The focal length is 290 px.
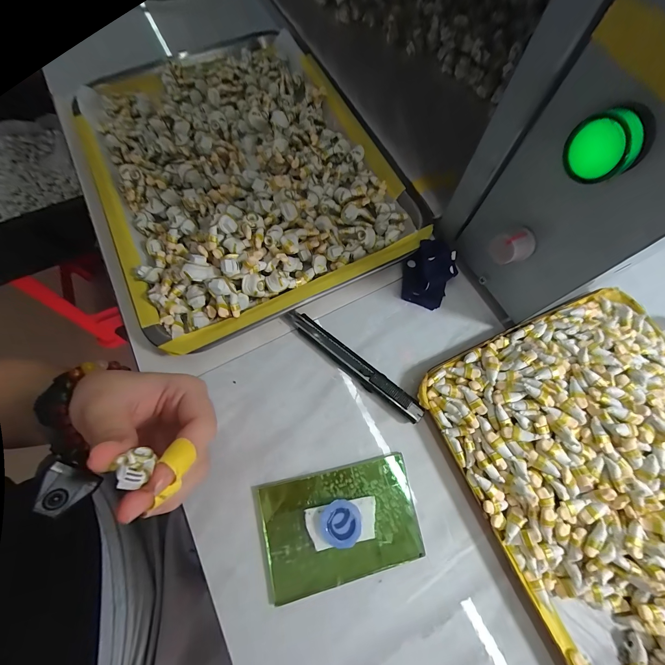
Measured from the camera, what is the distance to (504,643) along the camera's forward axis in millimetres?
179

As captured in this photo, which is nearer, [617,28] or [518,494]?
[617,28]

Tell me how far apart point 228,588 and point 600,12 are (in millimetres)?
355

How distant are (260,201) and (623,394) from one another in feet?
1.001

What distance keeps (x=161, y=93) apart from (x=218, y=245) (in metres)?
0.232

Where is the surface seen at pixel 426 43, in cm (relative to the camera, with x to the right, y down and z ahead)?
(11.0, -33.8, 34.3)

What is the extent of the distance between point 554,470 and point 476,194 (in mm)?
195

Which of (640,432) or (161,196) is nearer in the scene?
(640,432)

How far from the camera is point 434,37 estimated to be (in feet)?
1.111

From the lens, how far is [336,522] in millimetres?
196

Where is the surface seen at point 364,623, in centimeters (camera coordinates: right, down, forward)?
(2.0, 18.4, 18.5)

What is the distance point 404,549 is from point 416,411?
8.9 centimetres

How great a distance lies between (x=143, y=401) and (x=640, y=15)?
30.1 cm

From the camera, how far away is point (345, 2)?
364 millimetres

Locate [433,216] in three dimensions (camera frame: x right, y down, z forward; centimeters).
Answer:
(9.1, -10.5, 26.5)

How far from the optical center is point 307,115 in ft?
1.028

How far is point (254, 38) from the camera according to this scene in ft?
1.155

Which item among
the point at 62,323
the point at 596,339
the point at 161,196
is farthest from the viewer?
the point at 62,323

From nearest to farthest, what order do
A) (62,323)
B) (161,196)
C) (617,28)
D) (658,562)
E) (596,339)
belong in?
1. (617,28)
2. (658,562)
3. (596,339)
4. (161,196)
5. (62,323)

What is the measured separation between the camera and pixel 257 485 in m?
0.210

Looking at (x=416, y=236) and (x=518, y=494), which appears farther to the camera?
(x=416, y=236)

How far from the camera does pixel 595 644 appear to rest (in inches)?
7.01

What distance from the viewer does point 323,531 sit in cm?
19.5
